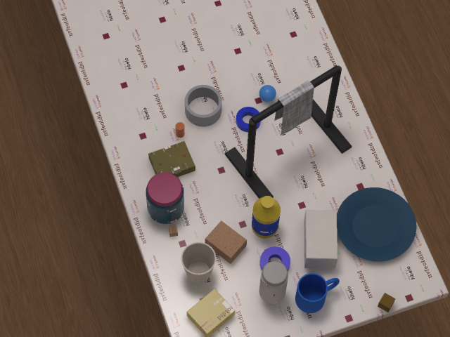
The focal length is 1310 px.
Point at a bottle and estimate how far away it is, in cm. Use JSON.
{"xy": [266, 217], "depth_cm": 299.5}
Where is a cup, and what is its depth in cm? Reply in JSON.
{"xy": [198, 261], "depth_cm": 305.8}
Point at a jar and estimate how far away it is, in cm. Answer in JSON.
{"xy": [273, 282], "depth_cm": 290.7}
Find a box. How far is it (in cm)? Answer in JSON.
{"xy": [320, 239], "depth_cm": 302.4}
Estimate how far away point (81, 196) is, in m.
4.08
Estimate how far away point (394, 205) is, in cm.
312.0
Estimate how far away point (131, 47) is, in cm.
330.9
